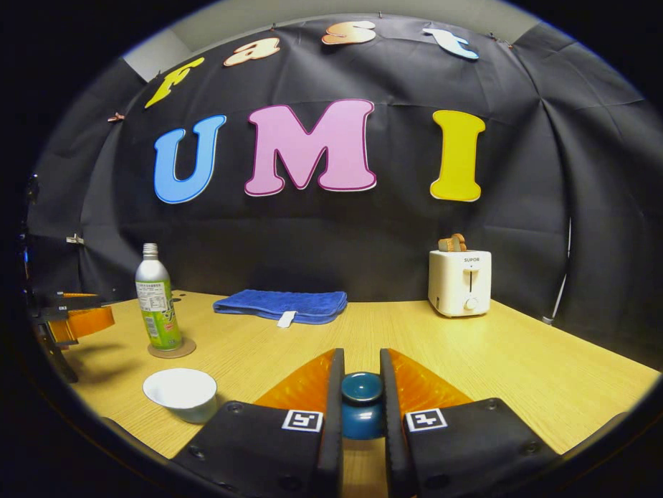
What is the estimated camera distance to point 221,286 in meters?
0.76

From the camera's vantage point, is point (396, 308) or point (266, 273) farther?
point (266, 273)

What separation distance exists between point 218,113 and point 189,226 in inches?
17.84

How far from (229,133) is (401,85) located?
0.56 metres

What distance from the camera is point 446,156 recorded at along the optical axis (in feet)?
1.79

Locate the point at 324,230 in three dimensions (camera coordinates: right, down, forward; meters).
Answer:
(-0.021, -0.060, 0.666)

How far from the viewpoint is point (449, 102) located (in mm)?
491

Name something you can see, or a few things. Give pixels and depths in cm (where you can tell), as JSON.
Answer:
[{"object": "dark blue teacup lid", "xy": [361, 404], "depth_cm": 7.8}, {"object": "white open teacup", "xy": [181, 392]}]

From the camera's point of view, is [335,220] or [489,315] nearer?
[489,315]

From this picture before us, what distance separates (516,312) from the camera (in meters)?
0.41

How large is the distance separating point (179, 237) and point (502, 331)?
995 millimetres

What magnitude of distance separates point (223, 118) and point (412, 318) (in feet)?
2.94

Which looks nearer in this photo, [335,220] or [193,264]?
[335,220]

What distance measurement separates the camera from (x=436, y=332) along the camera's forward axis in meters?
0.40

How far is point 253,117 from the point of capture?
1.921 ft

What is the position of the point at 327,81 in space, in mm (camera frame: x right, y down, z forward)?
(-37, -597, 544)

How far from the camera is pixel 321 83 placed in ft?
1.79

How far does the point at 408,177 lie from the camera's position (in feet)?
1.95
